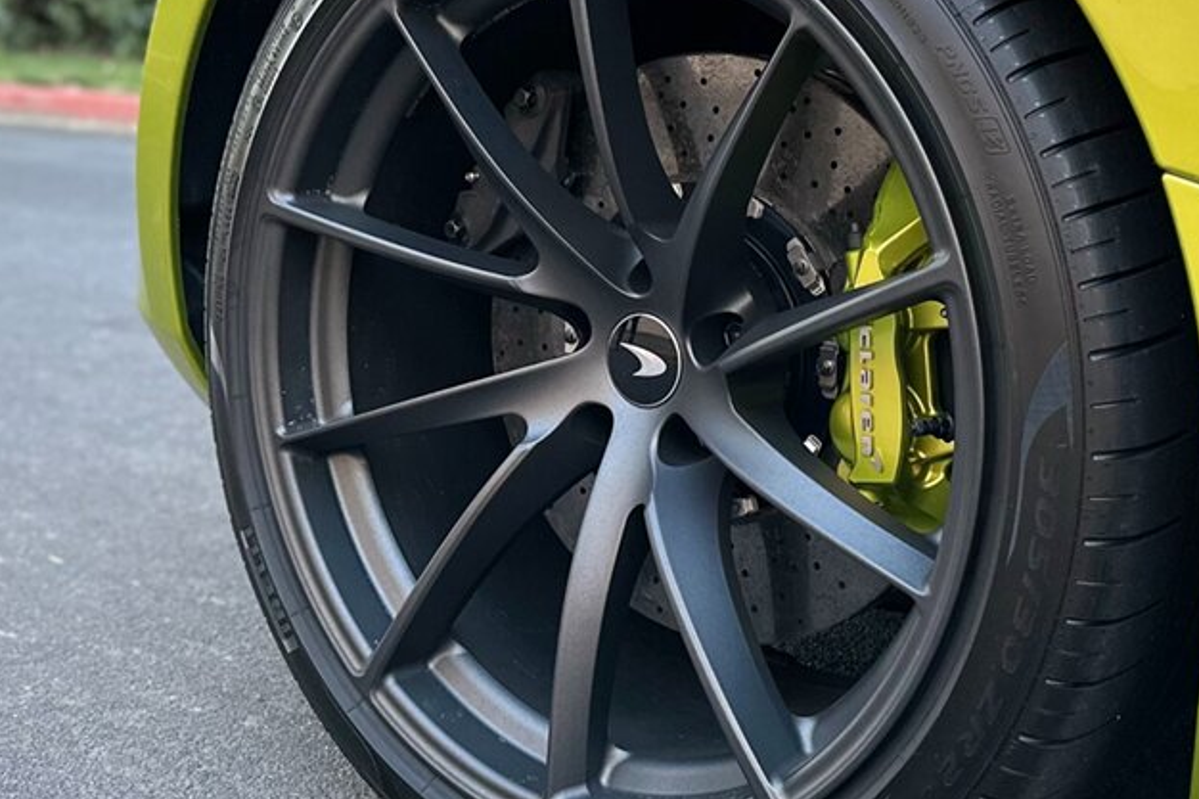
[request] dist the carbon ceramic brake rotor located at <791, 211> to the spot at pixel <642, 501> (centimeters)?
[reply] roughly 20.4 cm
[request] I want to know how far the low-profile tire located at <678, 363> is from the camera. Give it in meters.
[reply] About 1.461 m.
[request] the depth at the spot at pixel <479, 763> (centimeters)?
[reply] 152.1 cm or so.
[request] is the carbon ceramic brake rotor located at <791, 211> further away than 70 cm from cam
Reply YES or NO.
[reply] YES.
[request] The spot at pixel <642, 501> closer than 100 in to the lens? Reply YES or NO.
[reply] YES.
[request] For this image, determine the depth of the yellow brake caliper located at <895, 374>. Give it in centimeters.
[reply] Around 146.6 cm.
